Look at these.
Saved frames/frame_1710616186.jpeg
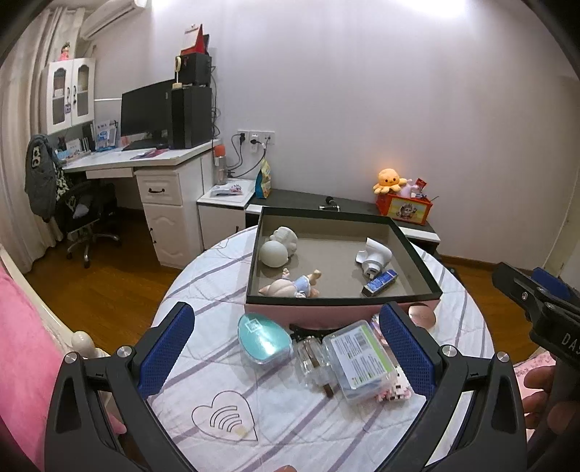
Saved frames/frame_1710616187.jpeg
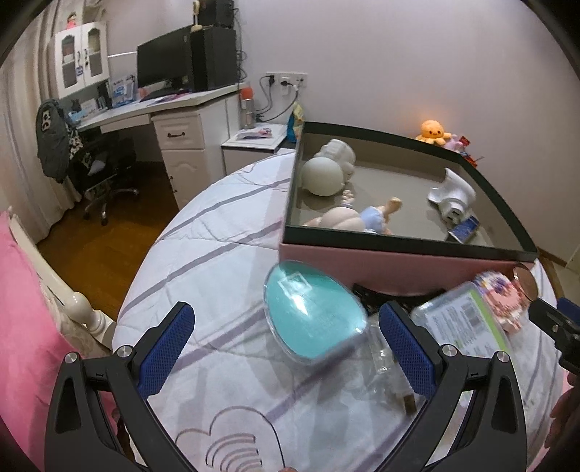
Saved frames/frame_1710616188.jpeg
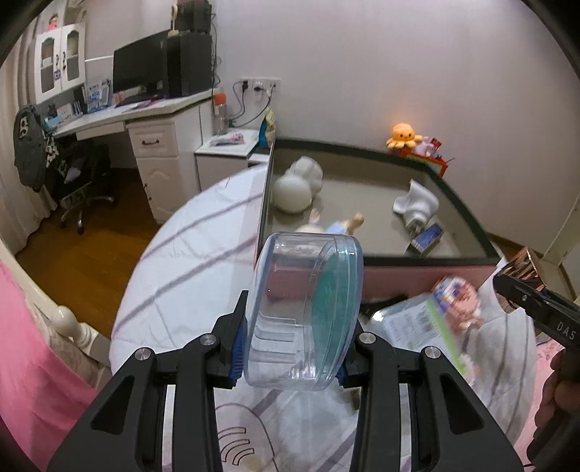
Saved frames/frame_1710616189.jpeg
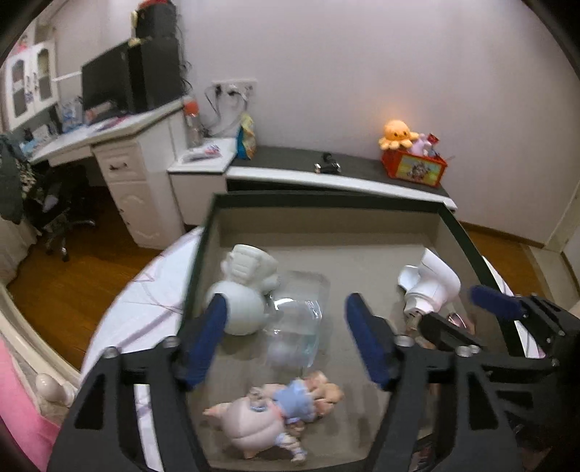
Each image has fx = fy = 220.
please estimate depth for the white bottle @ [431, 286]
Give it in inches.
6.3
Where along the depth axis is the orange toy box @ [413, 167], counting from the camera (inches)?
37.5
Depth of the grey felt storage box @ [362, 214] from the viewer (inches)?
9.4
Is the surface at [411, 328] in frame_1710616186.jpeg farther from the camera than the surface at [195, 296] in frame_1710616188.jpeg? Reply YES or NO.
NO
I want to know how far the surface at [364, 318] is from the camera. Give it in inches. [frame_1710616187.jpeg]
4.5
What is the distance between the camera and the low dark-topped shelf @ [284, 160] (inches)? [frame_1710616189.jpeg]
41.4
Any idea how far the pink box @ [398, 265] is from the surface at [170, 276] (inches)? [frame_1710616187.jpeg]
6.9
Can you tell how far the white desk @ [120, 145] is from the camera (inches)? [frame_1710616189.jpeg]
26.3
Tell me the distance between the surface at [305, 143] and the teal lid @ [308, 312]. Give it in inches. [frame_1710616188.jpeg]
11.6
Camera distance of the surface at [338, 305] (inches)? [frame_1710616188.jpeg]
3.1
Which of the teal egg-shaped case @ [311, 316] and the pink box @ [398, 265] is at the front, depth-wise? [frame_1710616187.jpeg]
teal egg-shaped case
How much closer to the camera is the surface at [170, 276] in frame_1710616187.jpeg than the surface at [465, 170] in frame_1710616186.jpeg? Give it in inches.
38.9
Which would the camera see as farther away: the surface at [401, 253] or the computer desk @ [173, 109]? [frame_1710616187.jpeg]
computer desk @ [173, 109]
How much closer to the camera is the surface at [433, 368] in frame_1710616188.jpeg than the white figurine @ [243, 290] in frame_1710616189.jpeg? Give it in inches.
4.0
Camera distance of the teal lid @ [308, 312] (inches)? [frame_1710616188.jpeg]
3.2
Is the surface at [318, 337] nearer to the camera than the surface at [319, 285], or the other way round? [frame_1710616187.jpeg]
surface at [318, 337]
